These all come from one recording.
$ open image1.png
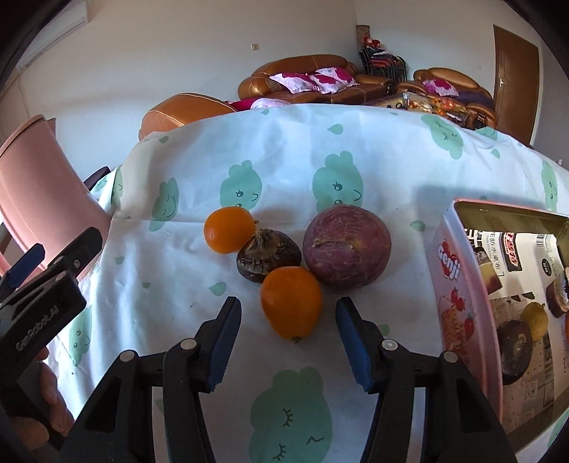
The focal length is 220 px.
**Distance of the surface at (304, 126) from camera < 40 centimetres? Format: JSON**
{"result": true}

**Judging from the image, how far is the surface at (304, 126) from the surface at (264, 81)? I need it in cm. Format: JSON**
{"result_cm": 234.1}

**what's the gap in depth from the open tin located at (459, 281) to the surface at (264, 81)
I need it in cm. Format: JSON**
{"result_cm": 175.3}

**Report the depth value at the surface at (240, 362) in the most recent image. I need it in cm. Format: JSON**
{"result_cm": 11.2}

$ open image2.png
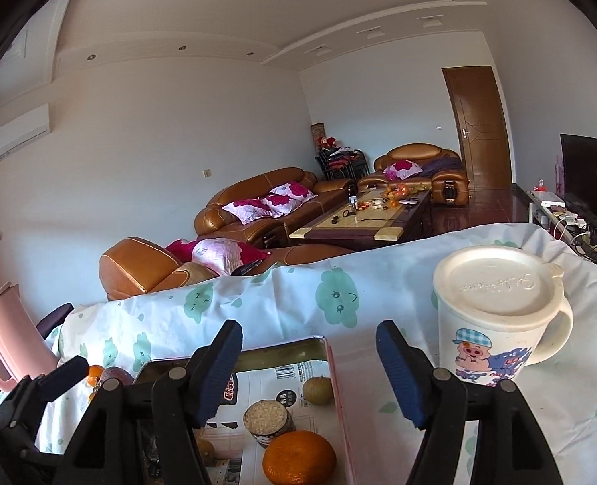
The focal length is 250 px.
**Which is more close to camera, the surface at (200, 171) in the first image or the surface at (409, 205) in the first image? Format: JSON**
{"result": "surface at (409, 205) in the first image"}

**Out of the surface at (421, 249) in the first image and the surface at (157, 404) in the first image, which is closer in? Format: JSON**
{"result": "surface at (157, 404) in the first image"}

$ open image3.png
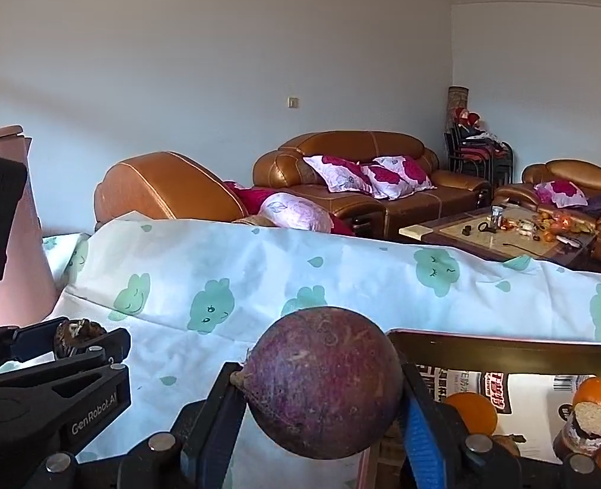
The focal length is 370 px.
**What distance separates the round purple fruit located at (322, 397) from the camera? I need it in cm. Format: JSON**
{"result_cm": 8.9}

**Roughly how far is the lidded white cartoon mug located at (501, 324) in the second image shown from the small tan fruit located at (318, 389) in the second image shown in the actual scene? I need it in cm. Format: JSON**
{"result_cm": 14.2}

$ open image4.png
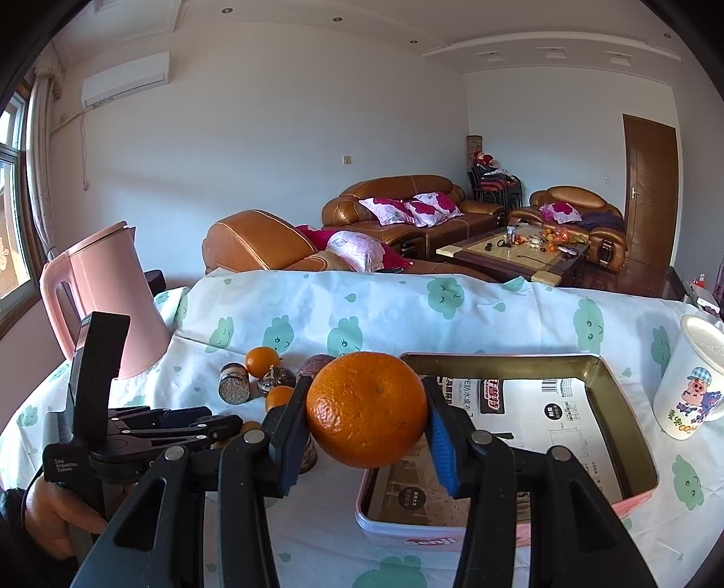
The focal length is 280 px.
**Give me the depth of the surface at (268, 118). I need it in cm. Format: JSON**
{"result_cm": 197.5}

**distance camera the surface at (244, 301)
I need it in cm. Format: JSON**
{"result_cm": 37.2}

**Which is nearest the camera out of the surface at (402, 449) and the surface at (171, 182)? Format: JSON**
{"result": "surface at (402, 449)"}

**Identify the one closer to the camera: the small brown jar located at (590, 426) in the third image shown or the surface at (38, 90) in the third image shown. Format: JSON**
{"result": "small brown jar located at (590, 426) in the third image shown"}

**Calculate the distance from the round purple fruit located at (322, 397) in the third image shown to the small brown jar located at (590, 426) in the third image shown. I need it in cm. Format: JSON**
{"result_cm": 18.3}

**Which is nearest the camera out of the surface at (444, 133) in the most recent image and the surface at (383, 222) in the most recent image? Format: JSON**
{"result": "surface at (383, 222) in the most recent image"}

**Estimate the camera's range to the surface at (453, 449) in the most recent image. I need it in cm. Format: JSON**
{"result_cm": 7.2}

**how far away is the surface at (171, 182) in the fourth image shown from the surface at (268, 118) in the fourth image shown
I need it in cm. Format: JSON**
{"result_cm": 103.5}

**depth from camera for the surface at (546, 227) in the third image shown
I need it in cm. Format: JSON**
{"result_cm": 171.6}

